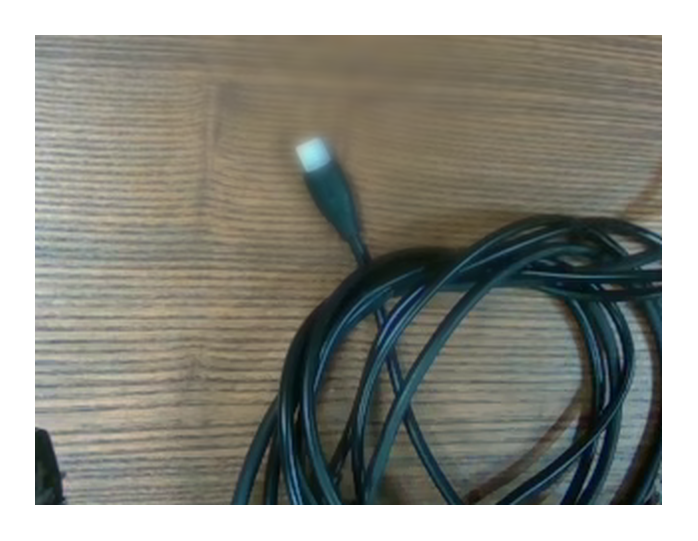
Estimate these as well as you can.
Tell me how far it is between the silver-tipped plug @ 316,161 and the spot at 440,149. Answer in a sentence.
Measured point to point, the silver-tipped plug @ 316,161 and the spot at 440,149 are 40 mm apart.
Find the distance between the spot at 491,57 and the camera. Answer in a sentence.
The distance from the camera to the spot at 491,57 is 193 mm.
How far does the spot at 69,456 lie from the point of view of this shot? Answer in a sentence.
The distance from the camera to the spot at 69,456 is 172 mm.
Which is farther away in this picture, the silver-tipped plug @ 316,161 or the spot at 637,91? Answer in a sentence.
Seen from the camera, of the silver-tipped plug @ 316,161 and the spot at 637,91 the further one is the spot at 637,91.
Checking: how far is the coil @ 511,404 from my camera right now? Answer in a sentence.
Seen from the camera, the coil @ 511,404 lies at a depth of 196 mm.
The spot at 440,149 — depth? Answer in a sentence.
Measured from the camera, the spot at 440,149 is 190 mm away.
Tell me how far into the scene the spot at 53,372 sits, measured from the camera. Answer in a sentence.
Measured from the camera, the spot at 53,372 is 170 mm away.
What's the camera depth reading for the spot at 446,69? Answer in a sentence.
The spot at 446,69 is at a depth of 190 mm.
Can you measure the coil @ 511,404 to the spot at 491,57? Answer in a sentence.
The distance from the coil @ 511,404 to the spot at 491,57 is 106 mm.
